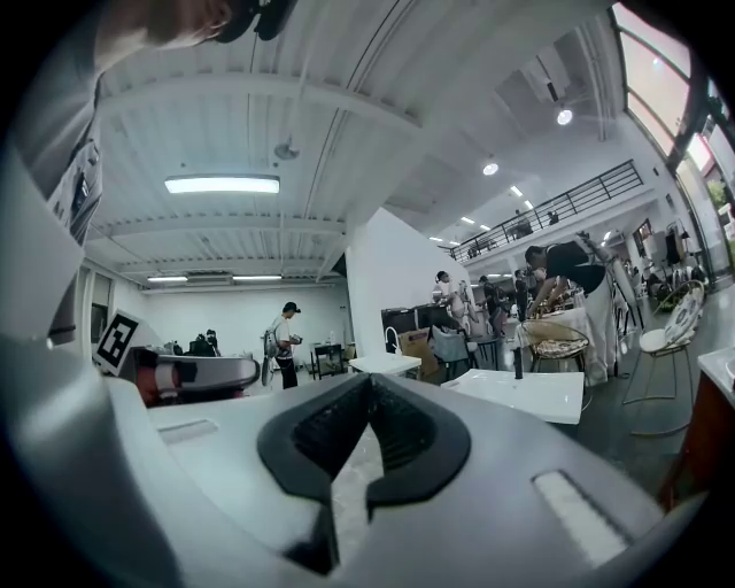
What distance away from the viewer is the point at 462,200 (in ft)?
20.120

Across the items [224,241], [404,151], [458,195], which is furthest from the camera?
[458,195]

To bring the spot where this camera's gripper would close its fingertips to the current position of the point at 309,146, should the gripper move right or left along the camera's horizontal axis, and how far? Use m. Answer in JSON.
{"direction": "left", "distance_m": 0.584}

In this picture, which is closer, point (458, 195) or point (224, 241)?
point (224, 241)

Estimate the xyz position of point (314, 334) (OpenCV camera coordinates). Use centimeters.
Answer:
(-160.0, 125.1, 457.7)

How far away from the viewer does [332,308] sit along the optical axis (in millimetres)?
4947

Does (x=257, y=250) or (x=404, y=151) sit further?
(x=257, y=250)

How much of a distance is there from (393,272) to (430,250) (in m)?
1.564

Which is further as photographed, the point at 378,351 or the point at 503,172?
the point at 503,172

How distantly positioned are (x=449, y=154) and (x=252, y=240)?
591.5cm

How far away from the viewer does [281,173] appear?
1.559 meters

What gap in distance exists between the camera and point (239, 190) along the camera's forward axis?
1287 mm

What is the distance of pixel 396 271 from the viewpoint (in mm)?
3427

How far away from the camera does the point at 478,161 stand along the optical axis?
4391 mm

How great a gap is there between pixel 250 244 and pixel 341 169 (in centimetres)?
235.0

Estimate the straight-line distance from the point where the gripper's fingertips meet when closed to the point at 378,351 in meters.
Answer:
2.180

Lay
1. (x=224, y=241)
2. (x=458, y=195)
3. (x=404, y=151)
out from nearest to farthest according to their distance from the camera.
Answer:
(x=404, y=151)
(x=224, y=241)
(x=458, y=195)

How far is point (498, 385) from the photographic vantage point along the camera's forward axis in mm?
758

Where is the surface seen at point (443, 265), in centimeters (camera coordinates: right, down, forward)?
(193.4, -64.1, 443.4)

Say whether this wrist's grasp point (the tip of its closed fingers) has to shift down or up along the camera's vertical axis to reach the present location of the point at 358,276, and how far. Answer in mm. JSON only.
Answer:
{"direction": "up", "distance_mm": 235}

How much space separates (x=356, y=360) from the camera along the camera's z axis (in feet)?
6.195

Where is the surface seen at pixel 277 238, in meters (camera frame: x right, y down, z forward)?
(-1.717, -0.934, 2.850)

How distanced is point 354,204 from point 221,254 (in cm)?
302.2

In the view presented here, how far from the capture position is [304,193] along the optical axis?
76.45 inches

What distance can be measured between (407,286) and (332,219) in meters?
1.909

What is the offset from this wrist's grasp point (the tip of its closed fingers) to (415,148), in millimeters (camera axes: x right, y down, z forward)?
(399, -1332, 1184)

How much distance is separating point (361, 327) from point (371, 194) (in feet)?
5.511
